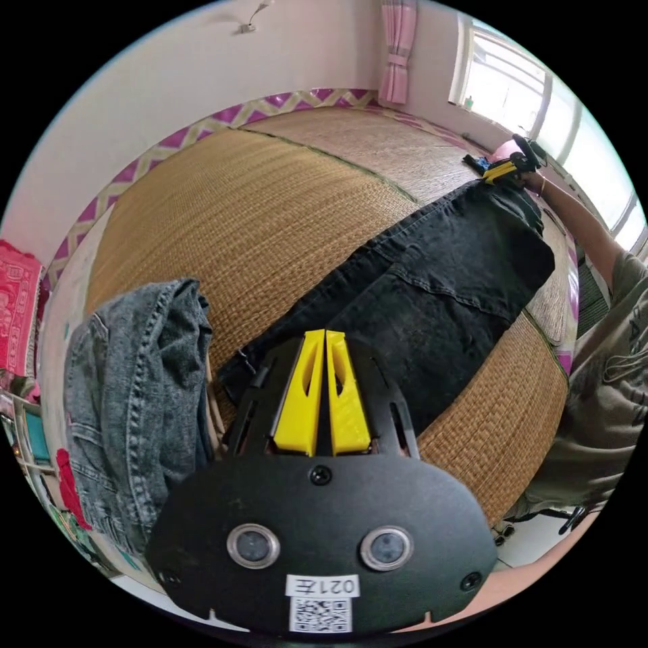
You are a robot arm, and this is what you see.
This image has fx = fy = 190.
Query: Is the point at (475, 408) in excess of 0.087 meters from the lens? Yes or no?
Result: yes
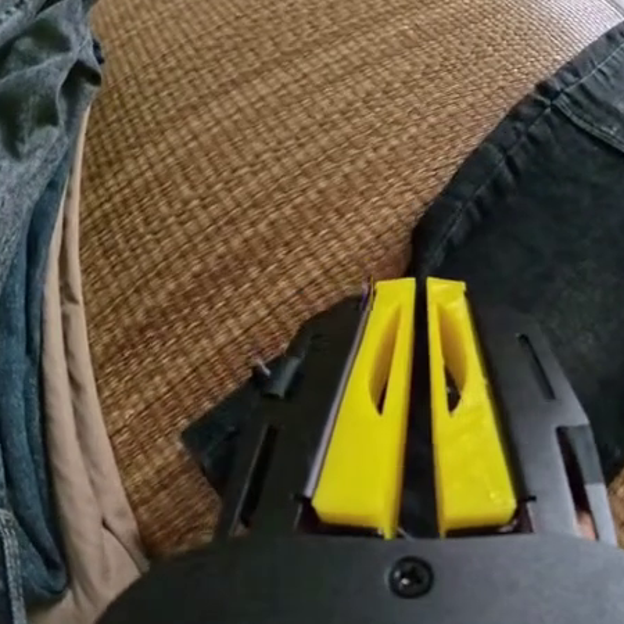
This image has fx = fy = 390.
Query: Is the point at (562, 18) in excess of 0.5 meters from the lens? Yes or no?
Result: no
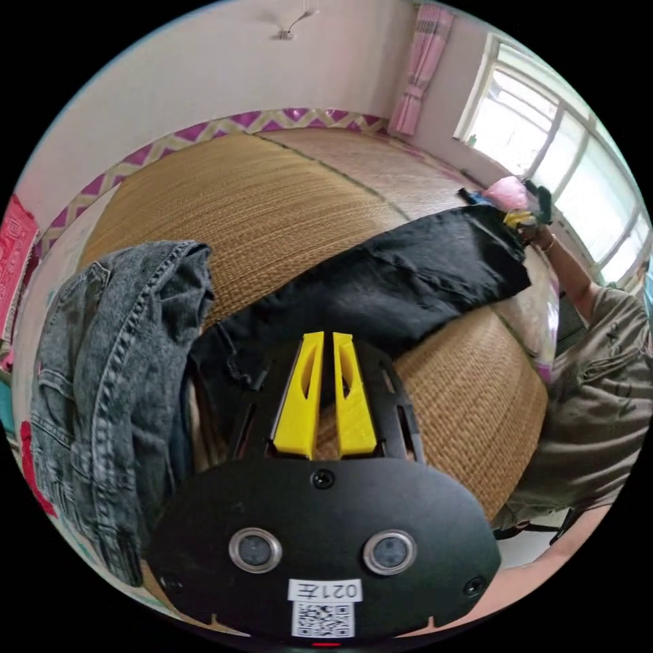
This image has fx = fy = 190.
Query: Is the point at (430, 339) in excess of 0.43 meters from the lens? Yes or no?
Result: no
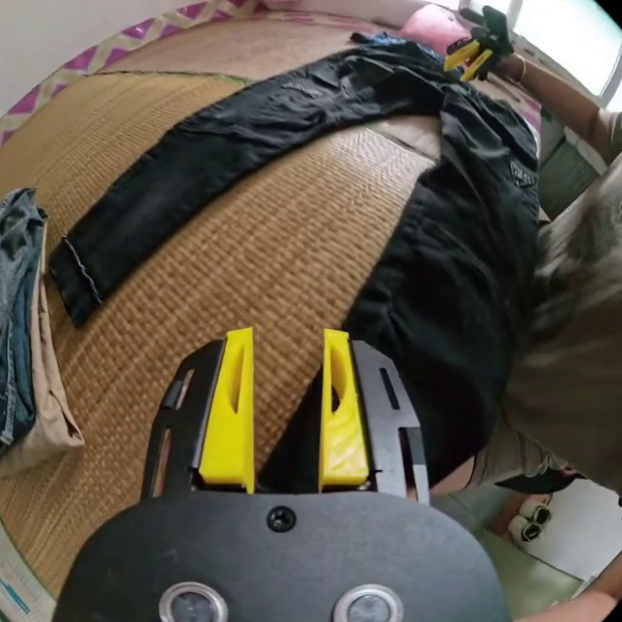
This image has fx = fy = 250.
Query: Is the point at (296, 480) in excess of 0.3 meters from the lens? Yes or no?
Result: no
